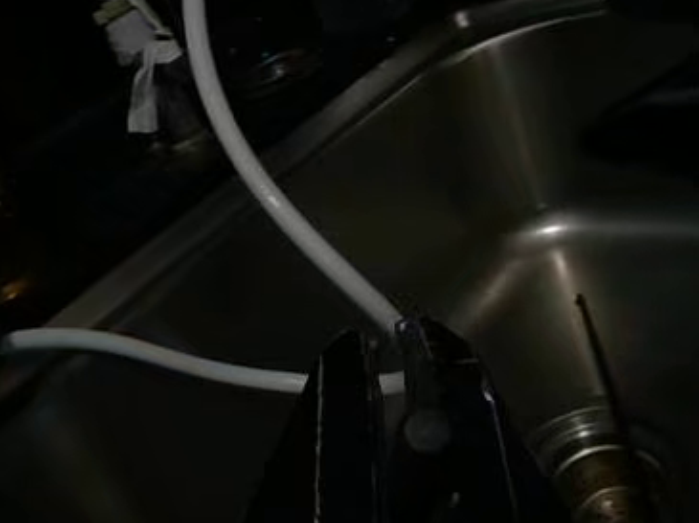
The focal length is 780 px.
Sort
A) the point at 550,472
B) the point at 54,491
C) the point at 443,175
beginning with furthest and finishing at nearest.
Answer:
the point at 443,175 > the point at 550,472 > the point at 54,491

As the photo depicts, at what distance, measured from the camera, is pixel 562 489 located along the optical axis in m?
0.478

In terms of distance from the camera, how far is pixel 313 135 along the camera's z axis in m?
0.536

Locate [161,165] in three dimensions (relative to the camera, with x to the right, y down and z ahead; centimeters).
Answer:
(-12.7, -6.4, 51.6)

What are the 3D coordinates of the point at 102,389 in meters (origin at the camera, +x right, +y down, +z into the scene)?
(-0.133, 0.069, 0.411)

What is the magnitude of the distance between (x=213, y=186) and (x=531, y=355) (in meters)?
0.257

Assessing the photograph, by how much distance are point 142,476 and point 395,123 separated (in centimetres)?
30.3

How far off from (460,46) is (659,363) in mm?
274

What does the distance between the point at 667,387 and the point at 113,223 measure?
0.367 metres

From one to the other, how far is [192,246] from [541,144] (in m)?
0.292

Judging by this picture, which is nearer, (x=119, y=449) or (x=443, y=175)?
(x=119, y=449)

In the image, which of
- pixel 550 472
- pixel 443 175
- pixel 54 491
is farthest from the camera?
pixel 443 175

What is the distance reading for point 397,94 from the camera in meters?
0.571

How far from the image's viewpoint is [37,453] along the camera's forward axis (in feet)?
1.210

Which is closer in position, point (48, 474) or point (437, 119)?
point (48, 474)

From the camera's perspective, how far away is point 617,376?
528 mm

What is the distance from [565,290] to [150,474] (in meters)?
0.343

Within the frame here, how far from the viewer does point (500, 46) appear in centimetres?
59.0

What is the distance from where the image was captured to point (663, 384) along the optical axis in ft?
1.676

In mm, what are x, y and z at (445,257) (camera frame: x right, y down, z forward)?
(73, -3, 611)

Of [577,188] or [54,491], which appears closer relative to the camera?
[54,491]

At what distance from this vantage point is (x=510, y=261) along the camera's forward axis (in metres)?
0.630

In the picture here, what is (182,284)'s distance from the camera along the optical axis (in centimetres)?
45.6
